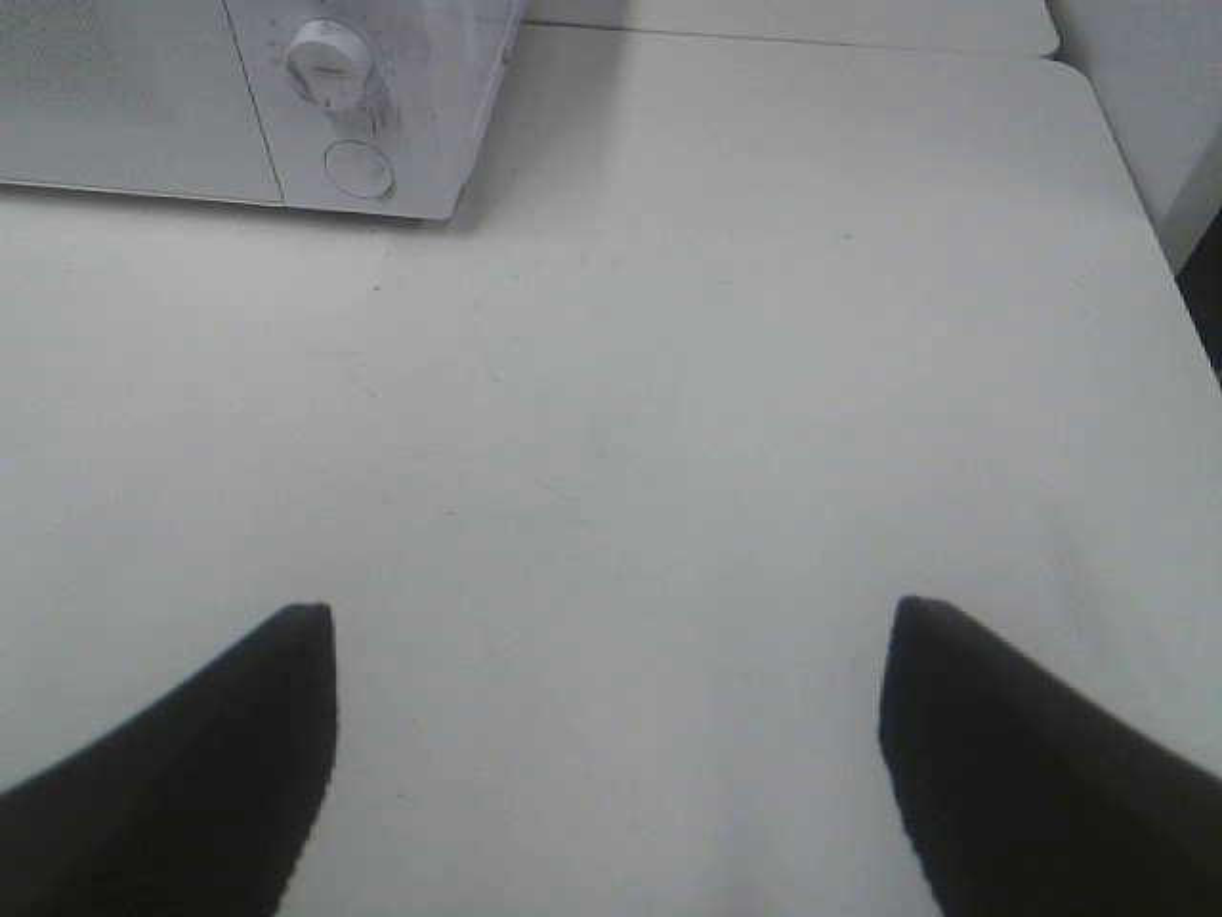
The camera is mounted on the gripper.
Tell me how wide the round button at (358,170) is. 0.034 m
